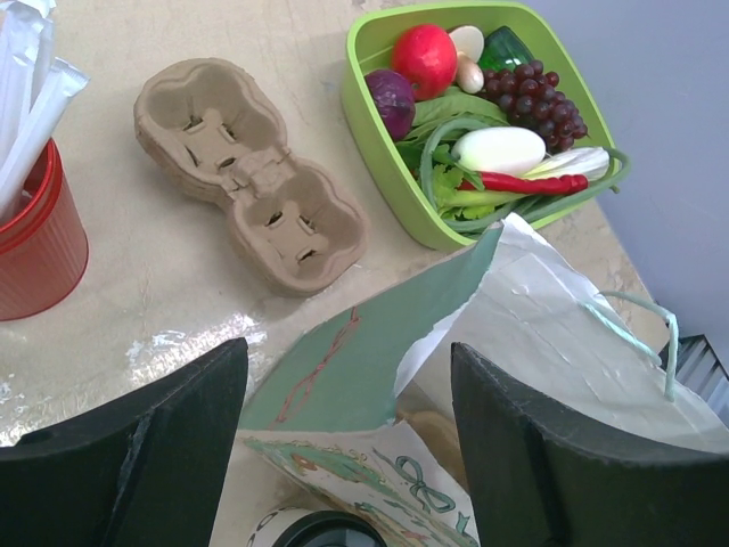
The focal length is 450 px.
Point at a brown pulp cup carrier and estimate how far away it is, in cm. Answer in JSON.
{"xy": [206, 122], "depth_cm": 39.7}
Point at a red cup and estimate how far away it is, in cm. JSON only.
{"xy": [43, 244], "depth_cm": 24.9}
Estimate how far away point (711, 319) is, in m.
0.675
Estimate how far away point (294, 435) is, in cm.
21.2
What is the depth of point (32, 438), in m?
0.072
